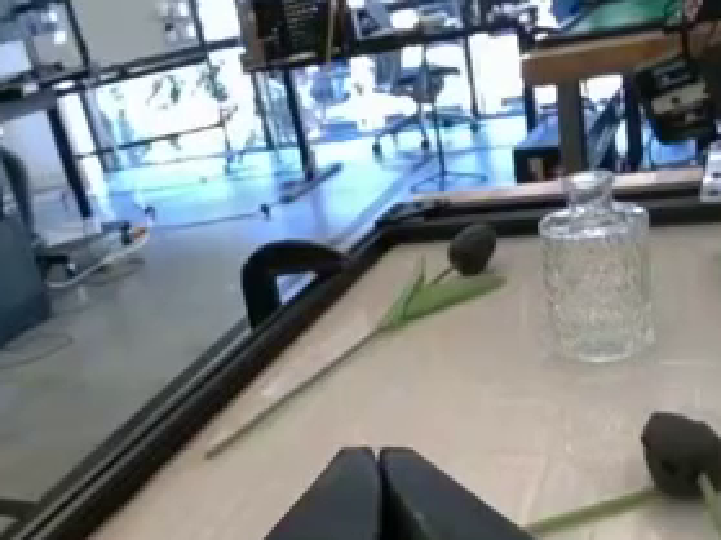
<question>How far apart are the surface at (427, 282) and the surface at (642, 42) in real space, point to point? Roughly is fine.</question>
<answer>138 cm</answer>
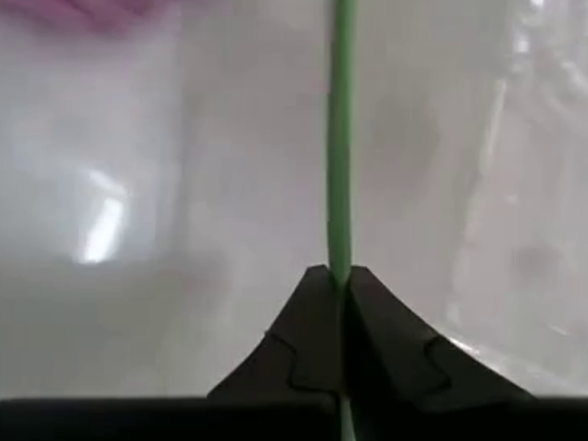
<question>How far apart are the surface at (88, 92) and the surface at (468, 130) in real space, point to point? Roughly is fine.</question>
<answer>15 cm</answer>
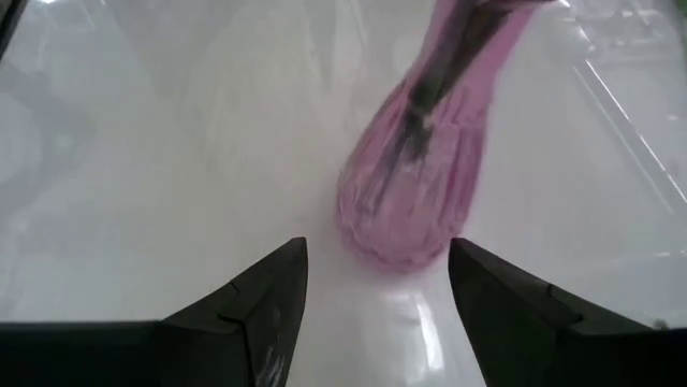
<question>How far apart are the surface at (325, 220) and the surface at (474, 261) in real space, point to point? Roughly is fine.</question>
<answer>12 cm</answer>
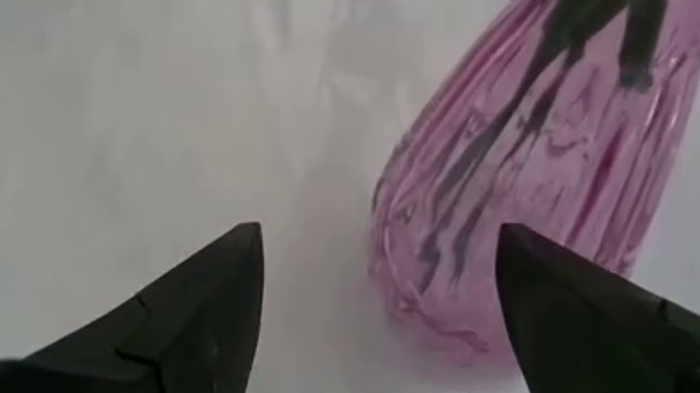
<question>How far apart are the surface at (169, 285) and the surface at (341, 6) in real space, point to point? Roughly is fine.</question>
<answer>19 cm</answer>
